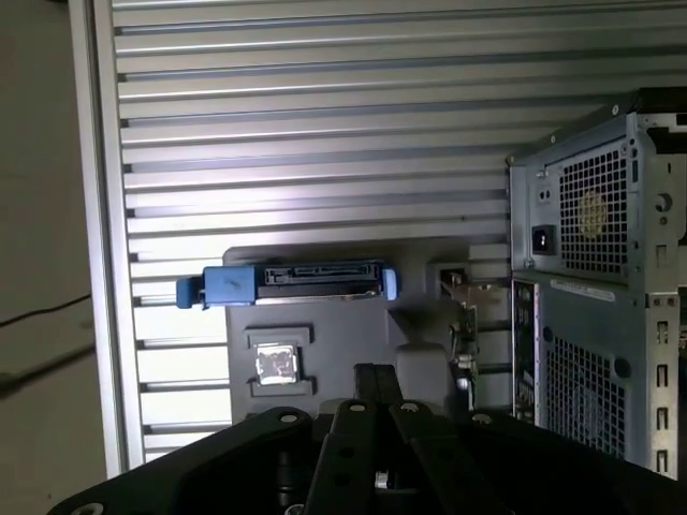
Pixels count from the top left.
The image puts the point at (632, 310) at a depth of 219 millimetres.
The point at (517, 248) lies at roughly 369 millimetres from the camera.
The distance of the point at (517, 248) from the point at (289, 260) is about 201 millimetres.
